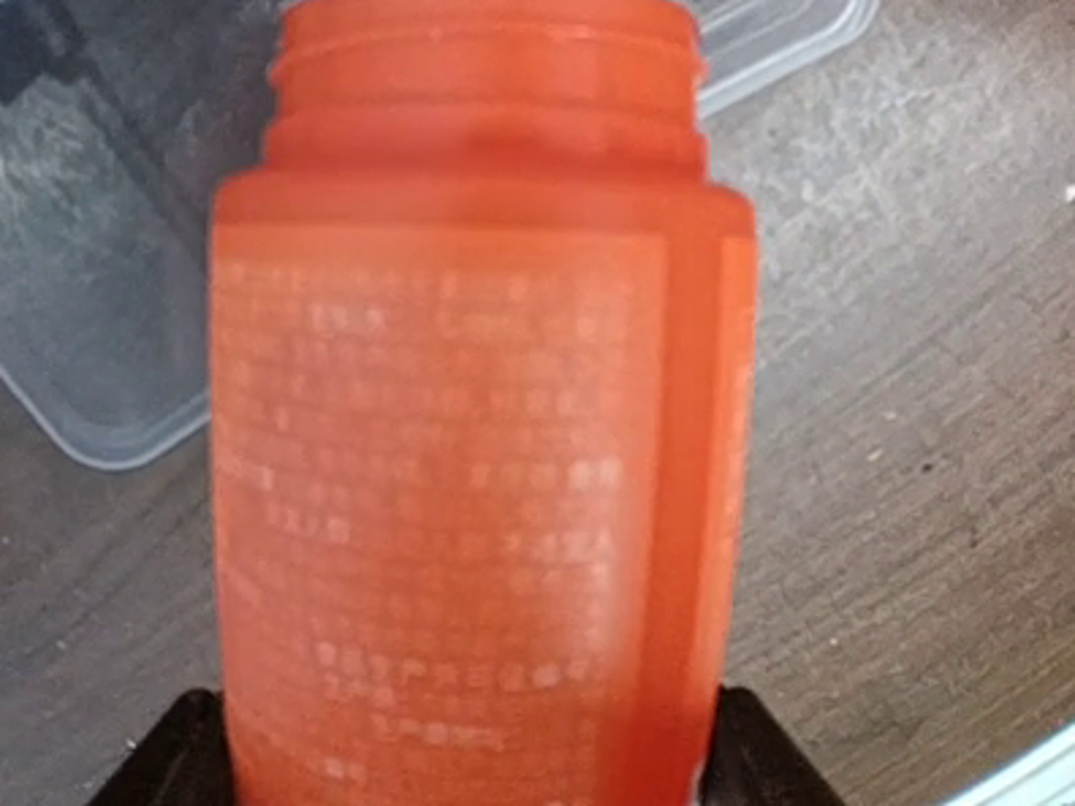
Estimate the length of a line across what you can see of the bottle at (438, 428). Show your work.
Real size ≈ 4.5 cm
Endpoints: (213, 428), (745, 428)
Size in pixels = 745 - 213 = 532 px
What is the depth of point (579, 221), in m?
0.06
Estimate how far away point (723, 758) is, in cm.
7.6
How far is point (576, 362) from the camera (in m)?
0.06
